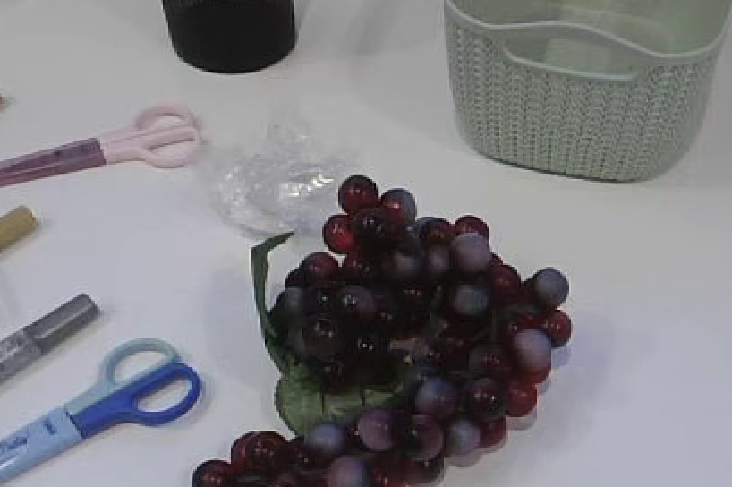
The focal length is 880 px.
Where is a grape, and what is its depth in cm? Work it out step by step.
Location: (398, 375)
Edges: (266, 343), (536, 414)
Size in pixels = √((536 − 266)² + (414 − 343)²) = 279 px
Actual size ≈ 12.8 cm
Depth = focal length × actual size / size in pixels = 880 × 12.8 / 279 = 40.4 cm
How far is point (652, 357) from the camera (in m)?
0.44
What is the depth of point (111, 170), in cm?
49.7
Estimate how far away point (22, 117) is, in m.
0.52
